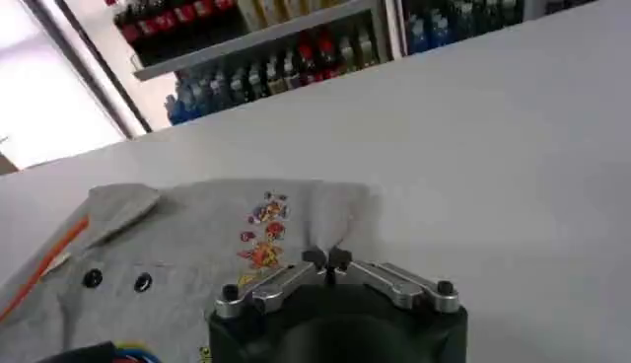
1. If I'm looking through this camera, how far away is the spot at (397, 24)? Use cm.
about 99.9 centimeters
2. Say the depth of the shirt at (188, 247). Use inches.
about 11.1 inches
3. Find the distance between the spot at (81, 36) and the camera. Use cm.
about 103.4 centimeters
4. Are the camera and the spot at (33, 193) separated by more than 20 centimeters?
yes
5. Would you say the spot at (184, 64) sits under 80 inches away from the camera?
yes
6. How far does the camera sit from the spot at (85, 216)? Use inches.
about 14.0 inches
